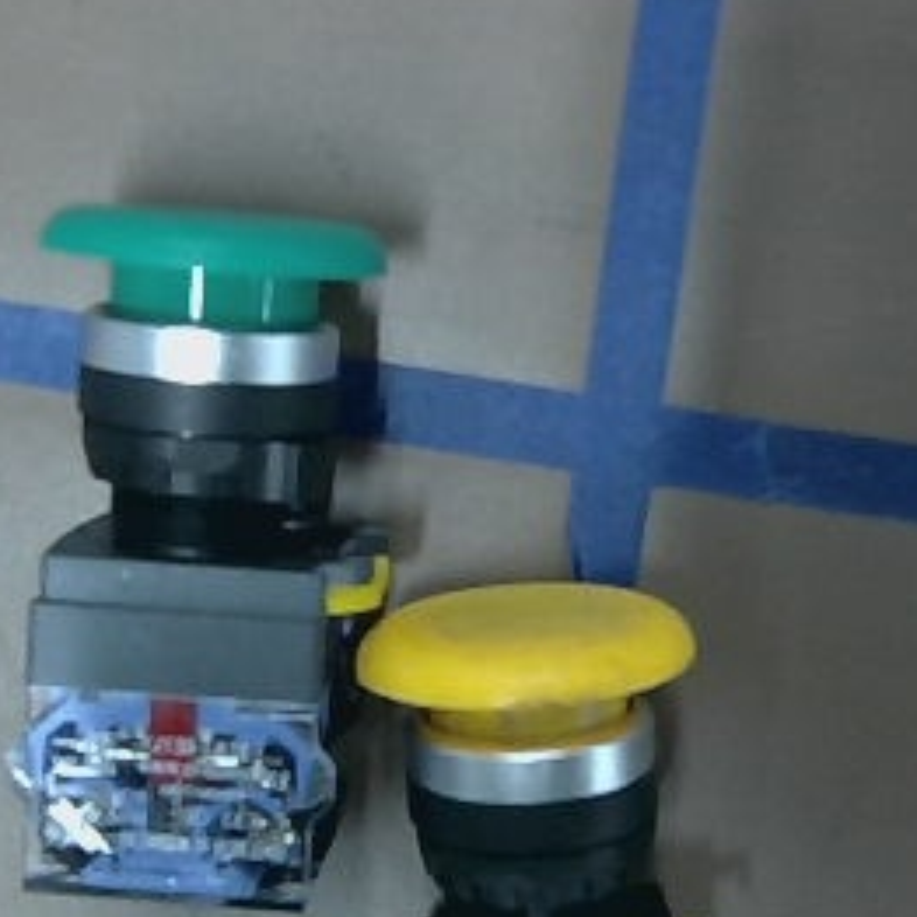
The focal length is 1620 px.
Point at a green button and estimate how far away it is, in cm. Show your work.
Pixel: (190, 267)
Edges: (207, 323), (216, 211)
Apparent size = √((216 - 207)² + (323 - 211)²) = 112 px
Real size ≈ 1.2 cm
Distance = focal length · real size / apparent size = 1620 · 1.2 / 112 = 17.4 cm
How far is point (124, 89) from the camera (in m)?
0.20
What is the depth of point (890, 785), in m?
0.21
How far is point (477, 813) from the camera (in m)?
0.18
